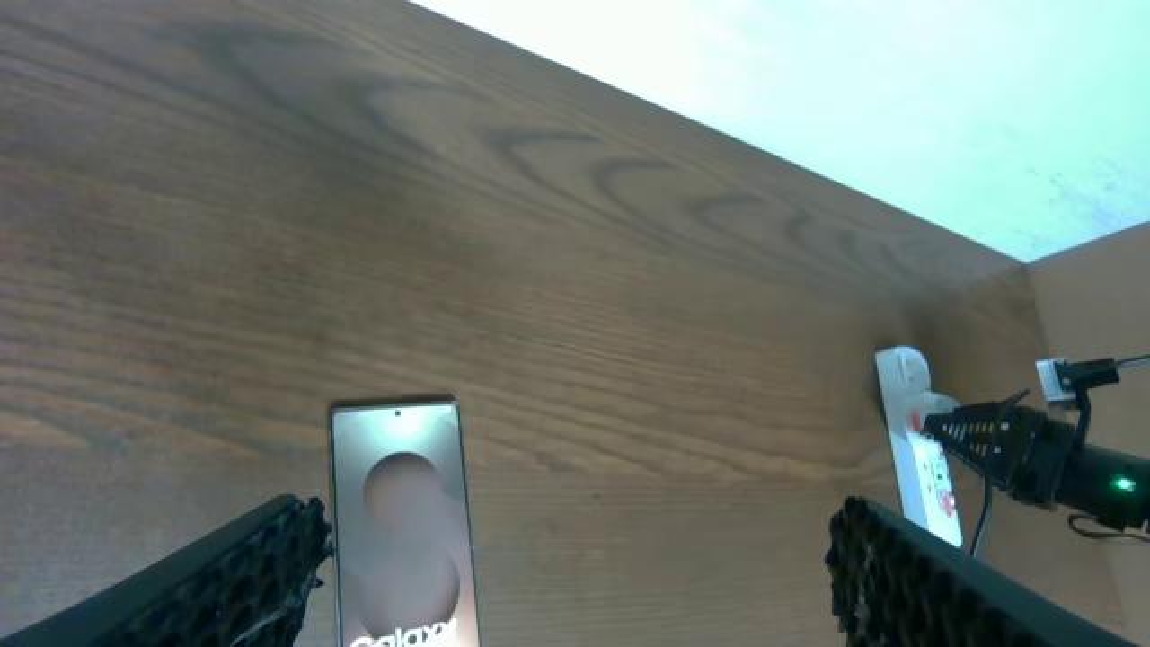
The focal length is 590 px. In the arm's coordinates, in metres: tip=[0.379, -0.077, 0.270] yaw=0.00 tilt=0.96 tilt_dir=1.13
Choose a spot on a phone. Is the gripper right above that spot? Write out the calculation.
Phone: at (405, 567)
Spot straight below the gripper: (313, 544)
Gap right in the image: about 0.050 m
Gap up in the image: about -0.011 m
Image right, in the arm's axes = (cos(yaw), sin(yaw)) = (cos(0.00), sin(0.00)) = (1.000, 0.000)
Image up, in the arm's axes = (-sin(yaw), cos(yaw)) = (0.000, 1.000)
Move = gap right * image right + gap up * image up = 0.050 * (1.000, 0.000) + (-0.011) * (0.000, 1.000) = (0.050, -0.011) m
Goal = tip + move = (0.379, -0.077) + (0.050, -0.011) = (0.429, -0.088) m
Length of the move = sqrt(0.050^2 + (-0.011)^2) = 0.051 m
Lined up (within 0.02 m)? 0.051 >= 0.02, so no
